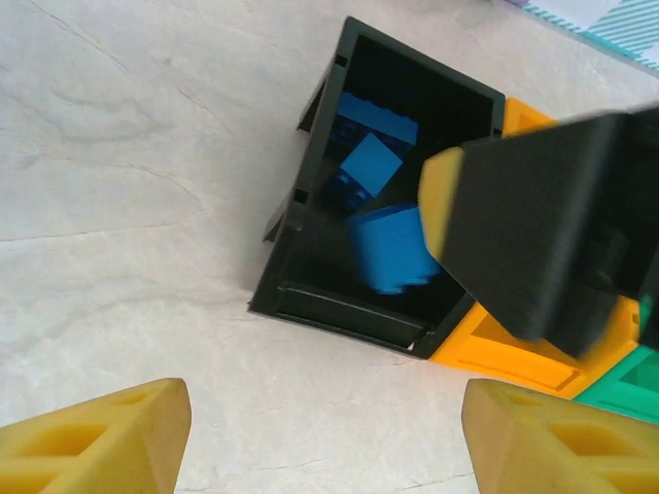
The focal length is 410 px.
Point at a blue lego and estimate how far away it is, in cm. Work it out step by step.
Position in the image: (372, 164)
Edges: (343, 197), (387, 147)
Apparent span = sqrt((387 - 343)**2 + (197 - 147)**2) = 67 px
Real span ~ 4.7 cm
Distance = focal length * real span / apparent span = 410 * 4.7 / 67 = 28.8 cm
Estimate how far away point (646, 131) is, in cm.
8.6
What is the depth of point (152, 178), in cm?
26.0
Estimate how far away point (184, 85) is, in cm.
28.1
